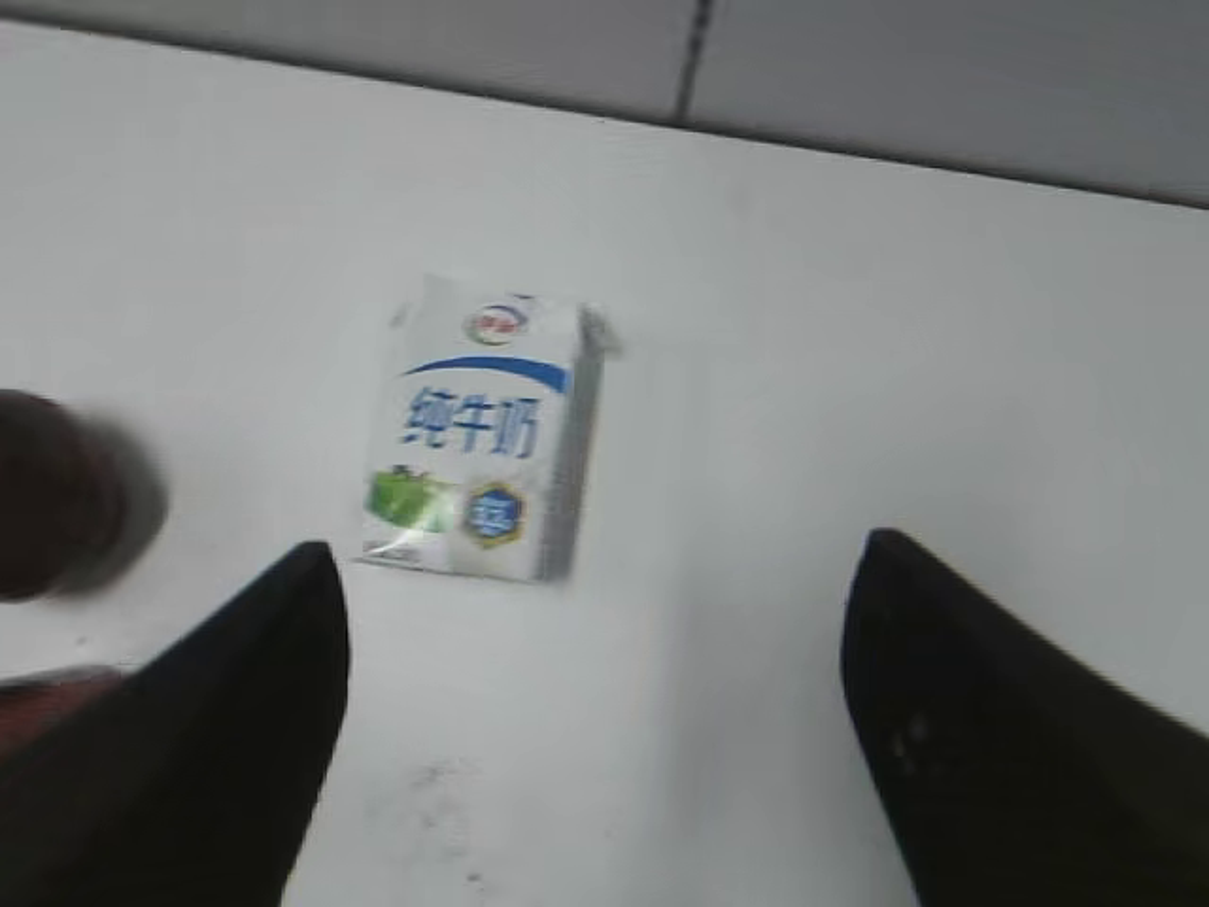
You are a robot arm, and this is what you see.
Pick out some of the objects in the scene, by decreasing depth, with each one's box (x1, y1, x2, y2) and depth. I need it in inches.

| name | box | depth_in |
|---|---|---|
| white milk carton | [361, 278, 584, 580] | 12.4 |
| dark brown round object | [0, 389, 125, 601] | 12.2 |

